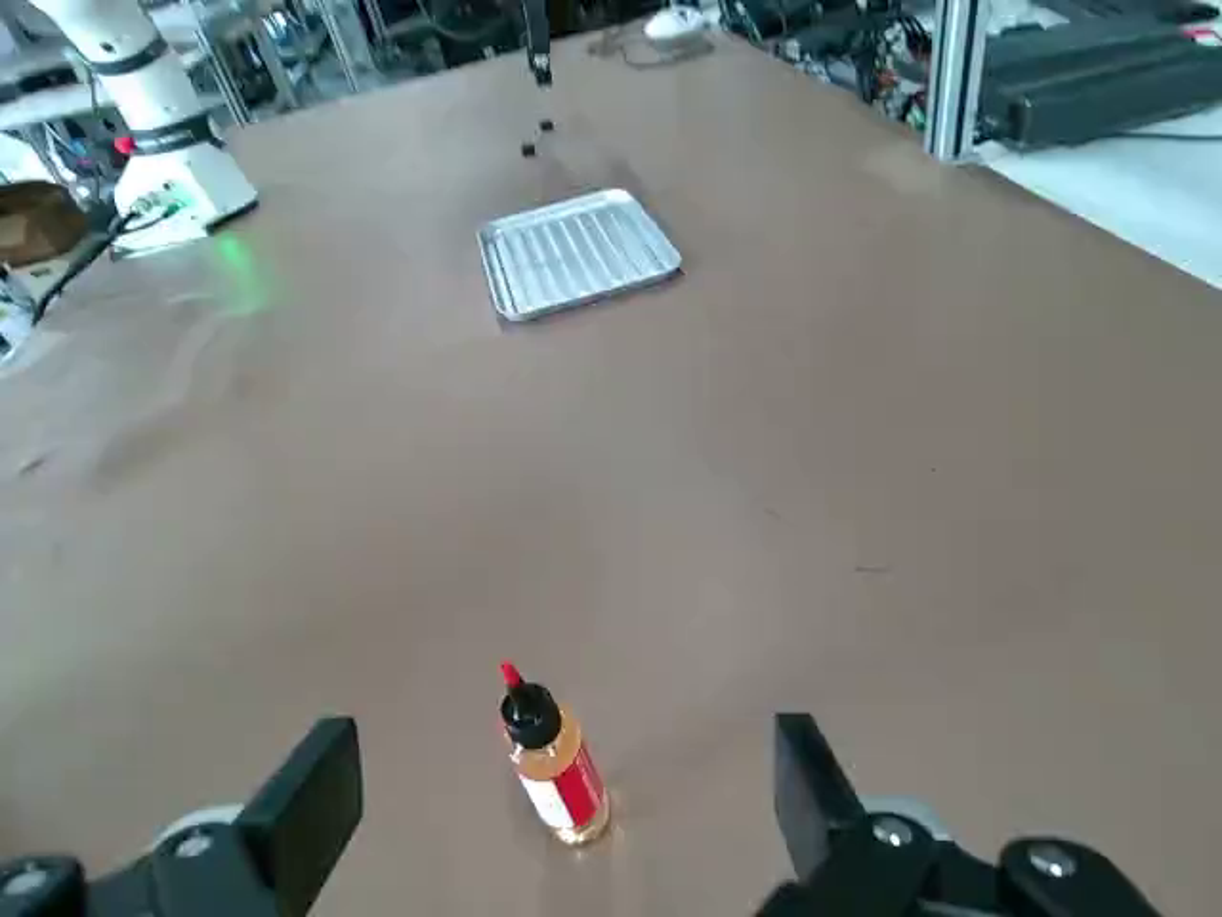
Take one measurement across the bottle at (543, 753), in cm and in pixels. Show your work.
True size ≈ 3.1 cm
Edge pixels: (514, 766), (583, 737)
Size in pixels = √((583 − 514)² + (766 − 737)²) = 75 px
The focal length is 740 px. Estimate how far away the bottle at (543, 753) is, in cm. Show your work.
Distance from the camera = focal length × true size ÷ size in pixels = 740 × 3.1 ÷ 75 = 30.6 cm
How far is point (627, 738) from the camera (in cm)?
39.3
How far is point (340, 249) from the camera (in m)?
0.995
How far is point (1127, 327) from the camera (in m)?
0.575
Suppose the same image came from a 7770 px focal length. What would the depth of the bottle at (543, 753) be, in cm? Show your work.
Distance from the camera = focal length × true size ÷ size in pixels = 7770 × 3.1 ÷ 75 = 321.2 cm
